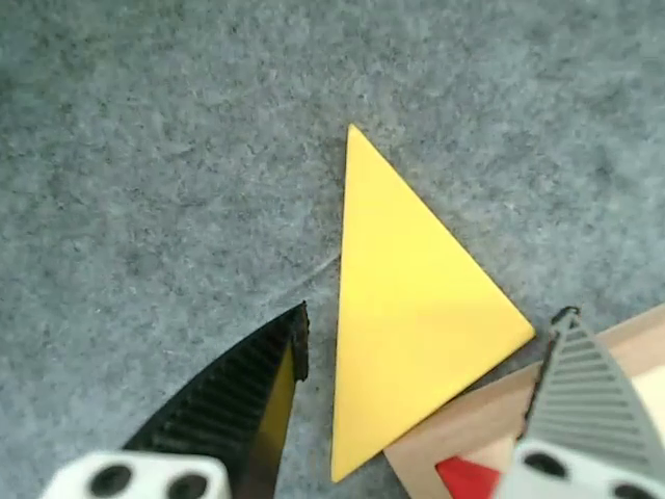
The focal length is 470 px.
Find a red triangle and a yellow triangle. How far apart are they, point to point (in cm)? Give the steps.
Red triangle: pixel (470, 480), depth ≈ 12.4 cm
Yellow triangle: pixel (428, 322), depth ≈ 11.9 cm
Difference across the image ≈ 4.4 cm
Depth difference = 12.4 - 11.9 = 0.5 cm
Distance = sqrt(difference across the image^2 + depth difference^2) = sqrt(4.4^2 + 0.5^2) = 4.4 cm
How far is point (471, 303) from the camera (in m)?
0.116
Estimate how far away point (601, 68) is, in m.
0.110
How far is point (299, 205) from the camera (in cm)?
12.4
